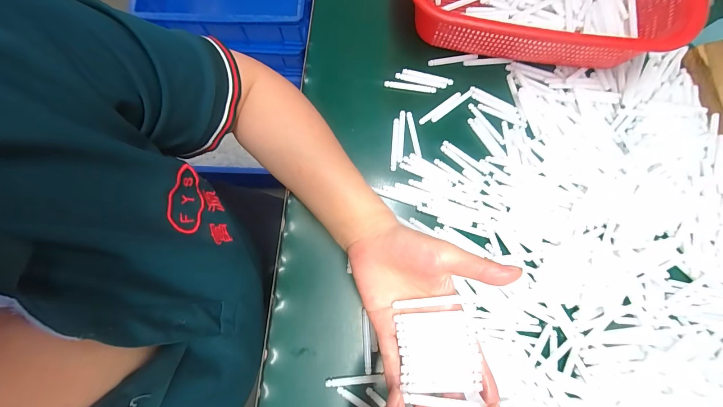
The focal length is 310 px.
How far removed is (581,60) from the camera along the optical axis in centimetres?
35.2

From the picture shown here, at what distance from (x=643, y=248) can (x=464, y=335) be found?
237 millimetres

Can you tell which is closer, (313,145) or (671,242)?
(313,145)

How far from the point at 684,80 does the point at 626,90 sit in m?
0.072

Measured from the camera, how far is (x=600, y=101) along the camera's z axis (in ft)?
1.165

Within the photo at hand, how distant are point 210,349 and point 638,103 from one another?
19.36 inches

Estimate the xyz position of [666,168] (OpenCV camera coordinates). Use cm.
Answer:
(32.7, -3.7, 33.5)

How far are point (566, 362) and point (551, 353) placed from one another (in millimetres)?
17

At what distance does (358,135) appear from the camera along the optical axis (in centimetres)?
34.8

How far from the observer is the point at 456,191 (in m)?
0.334

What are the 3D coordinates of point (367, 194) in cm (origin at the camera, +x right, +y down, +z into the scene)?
(0.5, -0.8, 27.4)

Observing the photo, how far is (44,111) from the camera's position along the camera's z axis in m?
0.144

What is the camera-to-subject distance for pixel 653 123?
0.345 m

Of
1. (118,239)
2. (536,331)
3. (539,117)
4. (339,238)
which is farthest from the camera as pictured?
(539,117)

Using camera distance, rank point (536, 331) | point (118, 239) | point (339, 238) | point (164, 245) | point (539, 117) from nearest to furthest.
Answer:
point (118, 239)
point (164, 245)
point (339, 238)
point (536, 331)
point (539, 117)

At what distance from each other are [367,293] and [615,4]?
16.69 inches

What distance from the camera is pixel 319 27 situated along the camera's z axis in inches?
14.69

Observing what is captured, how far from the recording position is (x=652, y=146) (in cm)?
34.0

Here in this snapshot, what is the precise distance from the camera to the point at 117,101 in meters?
0.179

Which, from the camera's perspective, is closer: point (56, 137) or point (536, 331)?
point (56, 137)

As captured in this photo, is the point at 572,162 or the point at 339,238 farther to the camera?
the point at 572,162

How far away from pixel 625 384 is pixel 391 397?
9.66 inches

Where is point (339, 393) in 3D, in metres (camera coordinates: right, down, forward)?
(-0.021, 0.179, 0.294)
